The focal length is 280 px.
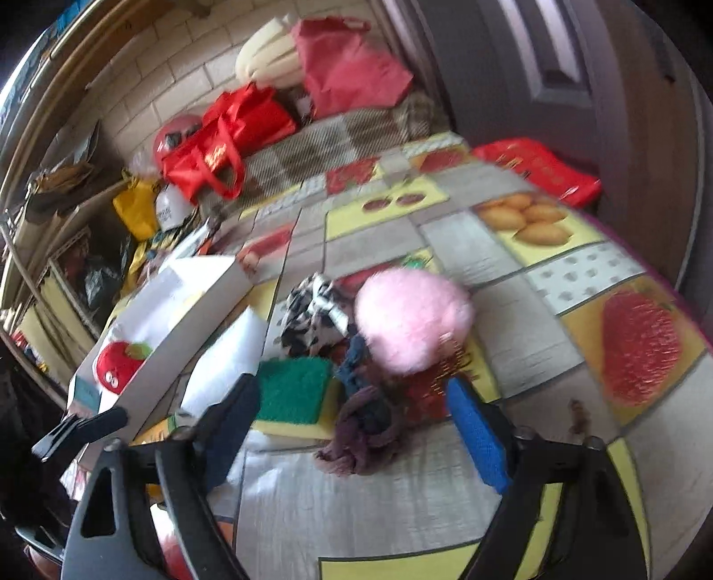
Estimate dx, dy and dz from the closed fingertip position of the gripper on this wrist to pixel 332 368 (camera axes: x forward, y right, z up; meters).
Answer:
(0.018, -0.013, 0.000)

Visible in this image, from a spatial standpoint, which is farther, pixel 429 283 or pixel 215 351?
pixel 215 351

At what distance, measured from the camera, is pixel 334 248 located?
305 millimetres

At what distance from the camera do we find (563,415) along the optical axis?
9.8cm

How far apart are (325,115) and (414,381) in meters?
0.718

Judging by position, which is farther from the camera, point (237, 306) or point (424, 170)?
point (424, 170)

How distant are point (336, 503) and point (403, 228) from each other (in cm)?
25.3

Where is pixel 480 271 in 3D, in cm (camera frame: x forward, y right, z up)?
(19.2, 9.5, 2.3)

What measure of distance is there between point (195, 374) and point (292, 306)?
0.299 feet

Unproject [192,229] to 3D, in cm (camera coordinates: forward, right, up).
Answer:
(78.1, -53.7, 24.0)

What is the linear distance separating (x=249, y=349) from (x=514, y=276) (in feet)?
0.610

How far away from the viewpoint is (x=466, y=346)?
0.154m

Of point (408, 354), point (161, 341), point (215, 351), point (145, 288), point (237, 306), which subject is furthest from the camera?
point (145, 288)

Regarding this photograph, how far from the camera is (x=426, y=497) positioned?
0.101 m

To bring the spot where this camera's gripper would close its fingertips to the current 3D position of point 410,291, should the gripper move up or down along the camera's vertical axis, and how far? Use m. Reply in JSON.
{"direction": "up", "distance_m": 0.042}

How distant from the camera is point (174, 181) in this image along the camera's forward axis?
63.4 cm

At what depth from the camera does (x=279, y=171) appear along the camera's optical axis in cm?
65.8

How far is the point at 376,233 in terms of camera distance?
0.965ft

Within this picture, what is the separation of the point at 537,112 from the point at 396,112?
0.356m

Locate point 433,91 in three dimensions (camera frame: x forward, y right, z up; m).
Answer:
(0.562, 0.217, 0.569)

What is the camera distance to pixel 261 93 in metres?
0.557

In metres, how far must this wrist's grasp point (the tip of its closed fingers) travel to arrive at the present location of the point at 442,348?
0.046

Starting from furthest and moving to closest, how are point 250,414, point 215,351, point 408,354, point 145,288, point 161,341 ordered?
point 145,288
point 161,341
point 215,351
point 408,354
point 250,414

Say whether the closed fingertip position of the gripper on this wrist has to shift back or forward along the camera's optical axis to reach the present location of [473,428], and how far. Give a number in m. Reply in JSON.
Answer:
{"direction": "back", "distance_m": 0.045}

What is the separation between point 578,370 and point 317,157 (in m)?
0.701

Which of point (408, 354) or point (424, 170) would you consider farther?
point (424, 170)

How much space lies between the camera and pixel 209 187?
66.3 centimetres
